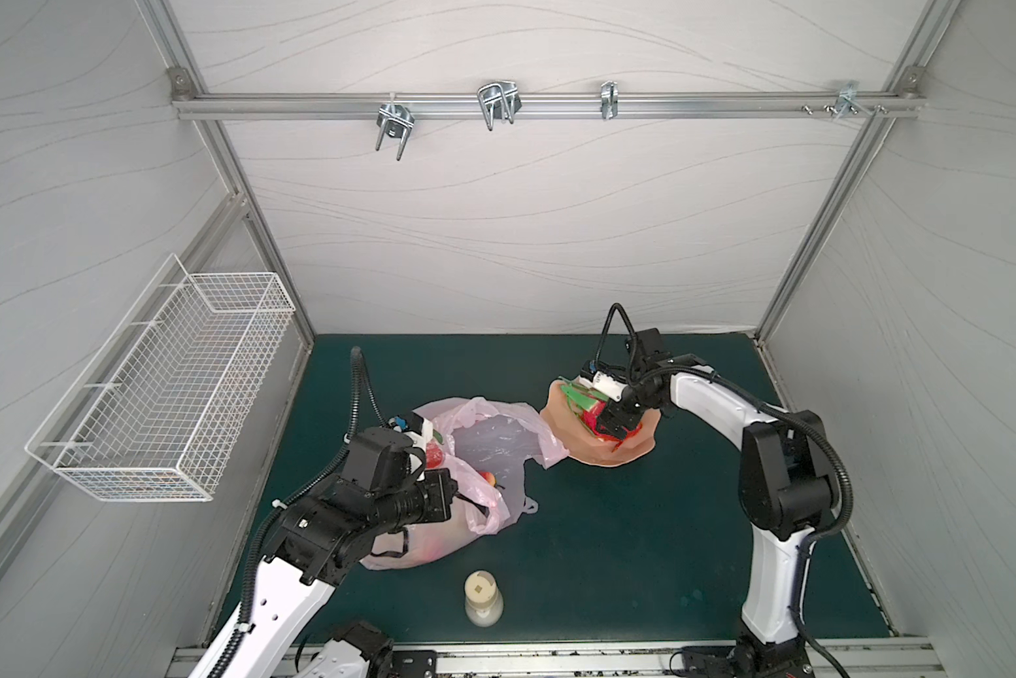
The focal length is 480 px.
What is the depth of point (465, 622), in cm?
79.9
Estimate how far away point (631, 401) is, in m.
0.878
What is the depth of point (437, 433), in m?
0.772
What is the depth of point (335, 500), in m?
0.525
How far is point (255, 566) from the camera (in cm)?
45.3
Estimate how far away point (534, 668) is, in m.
0.772
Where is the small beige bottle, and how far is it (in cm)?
(484, 604), 73.7 cm
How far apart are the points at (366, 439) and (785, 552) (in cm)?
51.5
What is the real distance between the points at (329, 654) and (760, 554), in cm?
57.1
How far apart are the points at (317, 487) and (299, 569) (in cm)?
9.8
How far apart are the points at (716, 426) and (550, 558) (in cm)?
41.4
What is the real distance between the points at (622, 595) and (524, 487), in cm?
26.6
